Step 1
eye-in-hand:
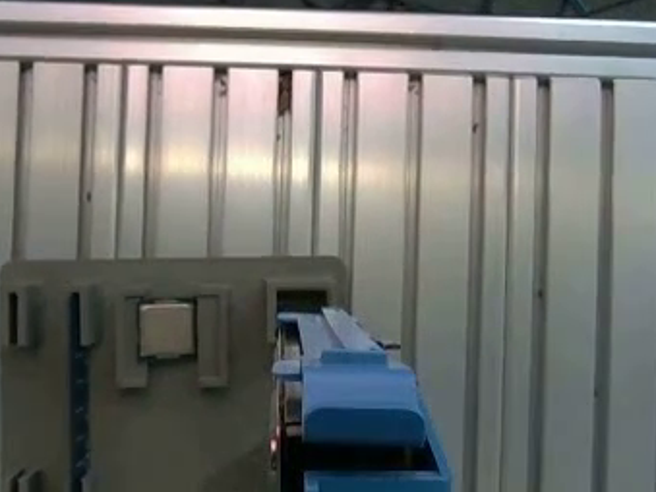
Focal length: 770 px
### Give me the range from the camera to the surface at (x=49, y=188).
46.2 cm

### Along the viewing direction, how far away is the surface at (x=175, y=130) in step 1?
46.7 cm

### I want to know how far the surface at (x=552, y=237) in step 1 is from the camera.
48.0 cm

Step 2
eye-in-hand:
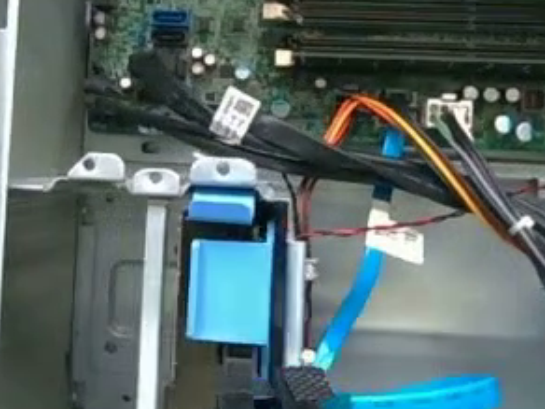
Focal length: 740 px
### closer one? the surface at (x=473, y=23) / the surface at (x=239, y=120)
the surface at (x=239, y=120)

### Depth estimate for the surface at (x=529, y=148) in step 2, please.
33.7 cm

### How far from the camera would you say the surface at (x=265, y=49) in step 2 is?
33.1 cm

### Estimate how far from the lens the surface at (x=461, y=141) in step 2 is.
29.1 cm

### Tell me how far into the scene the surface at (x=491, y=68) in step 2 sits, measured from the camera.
31.7 cm

